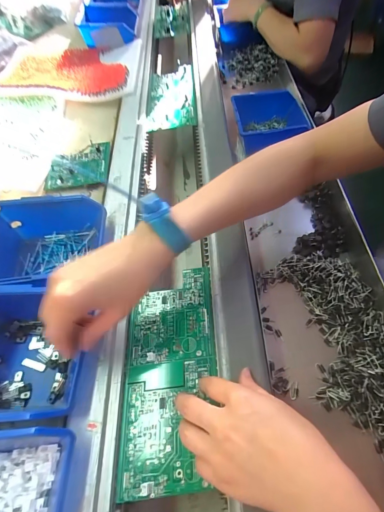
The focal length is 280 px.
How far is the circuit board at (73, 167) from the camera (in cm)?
46.8
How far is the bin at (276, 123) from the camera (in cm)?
52.1
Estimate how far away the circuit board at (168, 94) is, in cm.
57.2
